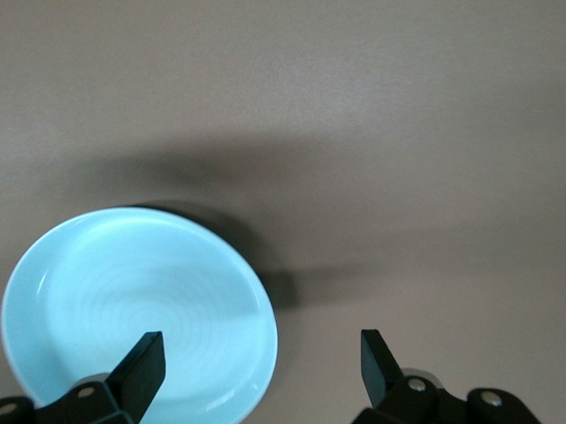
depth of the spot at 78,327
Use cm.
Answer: 25.4 cm
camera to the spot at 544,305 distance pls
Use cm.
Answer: 25.7 cm
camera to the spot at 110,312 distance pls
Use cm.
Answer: 25.1 cm
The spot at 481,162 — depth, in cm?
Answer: 23.1 cm
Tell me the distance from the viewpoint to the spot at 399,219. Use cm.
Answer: 23.9 cm
